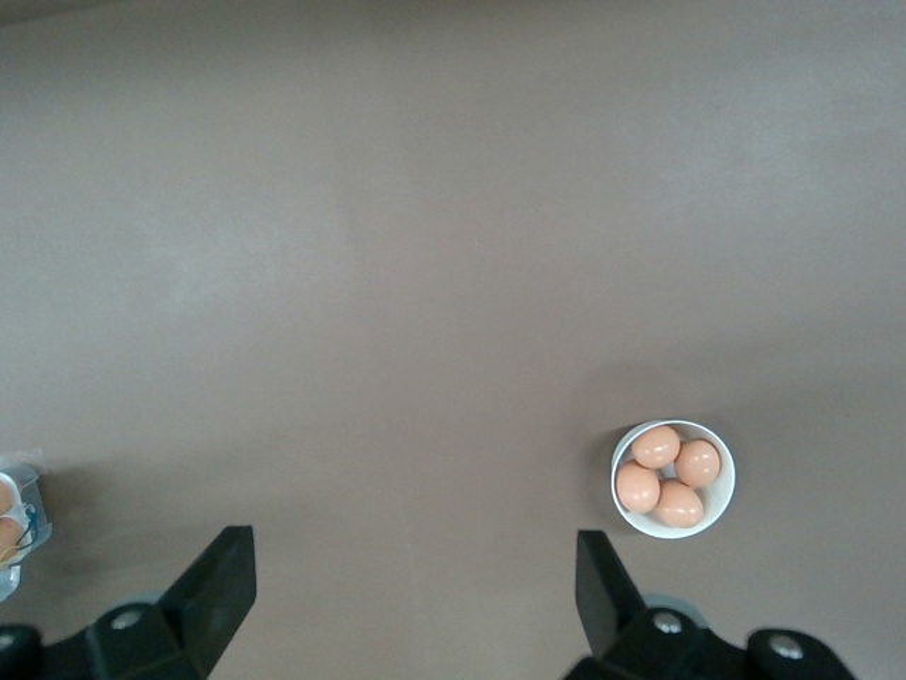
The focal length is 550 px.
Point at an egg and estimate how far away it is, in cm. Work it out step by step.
Pixel: (656, 446)
Edges: (635, 458), (678, 437)
Span in pixels = √((678 - 635)² + (458 - 437)²) = 48 px
Physical span ≈ 4.6 cm
Distance from the camera = focal length × physical span / span in pixels = 550 × 4.6 / 48 = 52.7 cm
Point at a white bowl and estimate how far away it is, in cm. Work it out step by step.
Pixel: (715, 495)
Edges: (673, 420), (673, 537)
Span in pixels = 537 - 420 = 117 px
Physical span ≈ 11.3 cm
Distance from the camera = focal length × physical span / span in pixels = 550 × 11.3 / 117 = 53.1 cm
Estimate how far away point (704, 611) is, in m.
0.58
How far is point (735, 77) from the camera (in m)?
0.52
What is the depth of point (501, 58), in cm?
52.2
